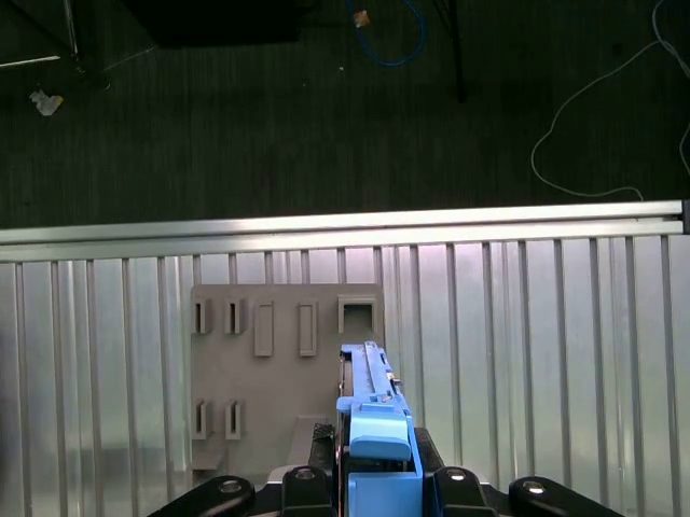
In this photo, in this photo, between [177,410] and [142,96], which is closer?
[177,410]

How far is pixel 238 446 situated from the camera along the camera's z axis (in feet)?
1.49

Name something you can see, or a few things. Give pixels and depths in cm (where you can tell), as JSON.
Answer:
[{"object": "disk", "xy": [369, 381]}, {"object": "grey fixture plate", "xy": [271, 372], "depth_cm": 45.6}]

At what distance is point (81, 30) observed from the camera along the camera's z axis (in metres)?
1.29

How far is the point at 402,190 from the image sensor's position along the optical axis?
1.29 metres

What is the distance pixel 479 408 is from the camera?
0.47m

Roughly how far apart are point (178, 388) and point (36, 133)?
123.9cm

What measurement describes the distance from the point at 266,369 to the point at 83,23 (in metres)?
1.39

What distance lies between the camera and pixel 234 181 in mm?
1291

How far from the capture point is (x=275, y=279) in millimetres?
466

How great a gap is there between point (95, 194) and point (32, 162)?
21.6 centimetres

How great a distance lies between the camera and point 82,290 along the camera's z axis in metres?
0.47

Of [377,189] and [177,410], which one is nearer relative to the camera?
[177,410]

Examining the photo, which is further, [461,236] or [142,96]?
[142,96]

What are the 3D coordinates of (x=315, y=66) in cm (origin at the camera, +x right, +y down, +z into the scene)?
(-9.1, -60.3, 129.3)

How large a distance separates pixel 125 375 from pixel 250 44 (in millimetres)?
1147

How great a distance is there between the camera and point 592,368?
47.0cm

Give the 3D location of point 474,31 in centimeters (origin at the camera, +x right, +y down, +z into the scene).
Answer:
(39.9, -71.5, 130.1)
